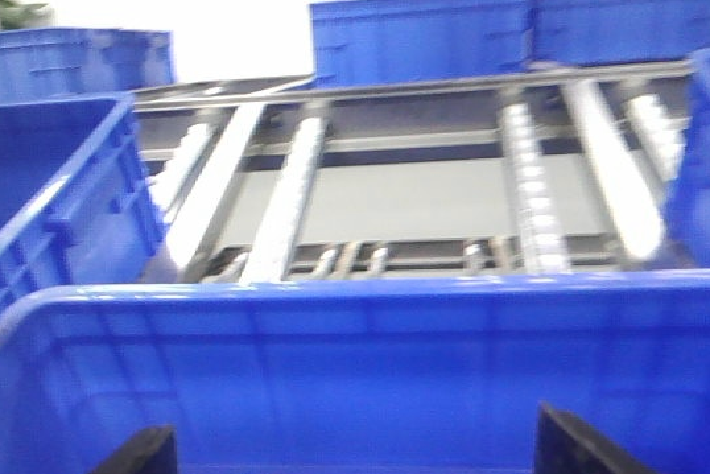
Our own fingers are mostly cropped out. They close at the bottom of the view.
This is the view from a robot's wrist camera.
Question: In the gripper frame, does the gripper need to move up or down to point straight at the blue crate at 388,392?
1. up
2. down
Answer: 2

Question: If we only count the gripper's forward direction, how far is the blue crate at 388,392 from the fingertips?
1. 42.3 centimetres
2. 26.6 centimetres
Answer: 2

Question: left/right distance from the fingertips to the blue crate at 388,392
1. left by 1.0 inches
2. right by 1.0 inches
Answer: 2

